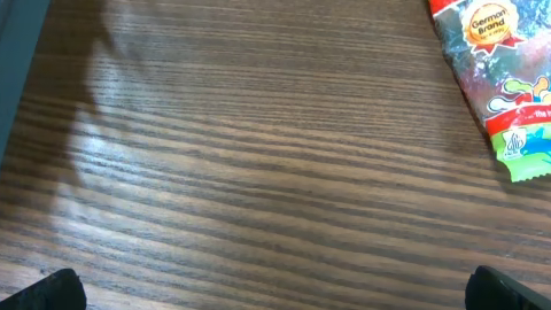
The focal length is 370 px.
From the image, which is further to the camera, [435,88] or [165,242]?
[435,88]

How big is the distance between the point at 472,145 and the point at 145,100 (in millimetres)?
163

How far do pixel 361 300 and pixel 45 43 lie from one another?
200 millimetres

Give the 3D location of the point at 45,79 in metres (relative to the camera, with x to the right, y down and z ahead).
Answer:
(-0.115, -0.038, 0.186)

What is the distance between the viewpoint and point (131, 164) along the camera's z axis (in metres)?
0.175

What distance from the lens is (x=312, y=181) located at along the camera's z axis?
175mm

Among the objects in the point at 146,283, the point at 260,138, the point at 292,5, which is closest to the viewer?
the point at 146,283

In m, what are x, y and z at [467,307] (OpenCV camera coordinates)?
(0.049, 0.039, 0.094)

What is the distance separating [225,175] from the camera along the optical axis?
0.574 feet

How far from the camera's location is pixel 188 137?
180mm

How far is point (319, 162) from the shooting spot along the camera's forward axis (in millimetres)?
178

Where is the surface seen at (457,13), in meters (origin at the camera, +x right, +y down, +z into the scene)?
(0.090, -0.070, 0.183)

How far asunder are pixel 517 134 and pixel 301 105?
0.098 meters

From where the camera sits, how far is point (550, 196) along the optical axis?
176mm

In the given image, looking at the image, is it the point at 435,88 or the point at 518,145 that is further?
the point at 435,88

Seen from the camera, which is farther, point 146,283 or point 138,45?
point 138,45

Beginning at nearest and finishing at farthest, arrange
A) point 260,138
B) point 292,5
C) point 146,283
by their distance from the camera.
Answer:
1. point 146,283
2. point 260,138
3. point 292,5

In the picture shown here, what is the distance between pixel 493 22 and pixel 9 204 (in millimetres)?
241

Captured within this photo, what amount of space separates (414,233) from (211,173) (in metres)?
0.098

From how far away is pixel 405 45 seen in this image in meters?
0.198

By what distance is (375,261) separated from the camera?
16.5 centimetres

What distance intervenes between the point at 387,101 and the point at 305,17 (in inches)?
2.49

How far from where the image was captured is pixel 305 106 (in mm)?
186
